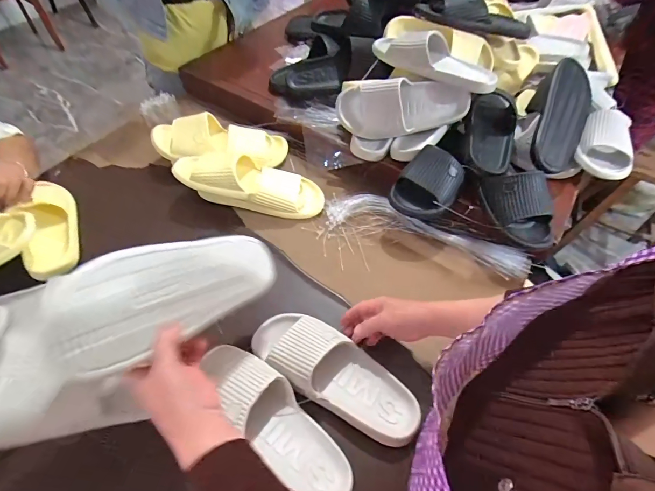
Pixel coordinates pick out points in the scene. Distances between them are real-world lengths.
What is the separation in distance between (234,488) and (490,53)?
991 mm

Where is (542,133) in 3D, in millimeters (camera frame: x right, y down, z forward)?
(453, -235, 739)

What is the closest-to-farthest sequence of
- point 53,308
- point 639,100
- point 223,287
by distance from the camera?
point 53,308
point 223,287
point 639,100

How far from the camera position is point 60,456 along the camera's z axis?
479 millimetres

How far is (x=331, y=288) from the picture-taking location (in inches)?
26.31

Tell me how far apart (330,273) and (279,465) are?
0.32 m

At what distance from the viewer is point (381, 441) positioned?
0.49 meters

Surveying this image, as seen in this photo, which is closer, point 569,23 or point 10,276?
point 10,276

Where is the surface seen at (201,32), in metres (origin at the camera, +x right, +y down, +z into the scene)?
(-0.349, -0.589, 0.978)

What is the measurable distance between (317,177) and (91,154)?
54.1 centimetres

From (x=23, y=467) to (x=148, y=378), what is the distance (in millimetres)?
291

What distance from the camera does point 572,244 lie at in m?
1.64

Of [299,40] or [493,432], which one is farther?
[299,40]

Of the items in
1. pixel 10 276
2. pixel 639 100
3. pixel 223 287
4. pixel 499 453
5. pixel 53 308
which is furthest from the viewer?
pixel 639 100

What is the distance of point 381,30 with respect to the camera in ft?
2.70

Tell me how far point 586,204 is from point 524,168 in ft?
3.43

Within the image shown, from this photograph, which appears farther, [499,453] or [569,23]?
[569,23]

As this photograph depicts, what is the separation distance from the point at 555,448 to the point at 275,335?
43.3 centimetres

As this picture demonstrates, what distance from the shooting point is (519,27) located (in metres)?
0.83

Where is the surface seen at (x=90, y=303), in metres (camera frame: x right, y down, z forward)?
(-0.224, 0.055, 0.339)

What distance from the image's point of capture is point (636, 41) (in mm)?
1038

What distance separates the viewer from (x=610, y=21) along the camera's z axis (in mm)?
1262

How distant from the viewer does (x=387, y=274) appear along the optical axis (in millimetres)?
677
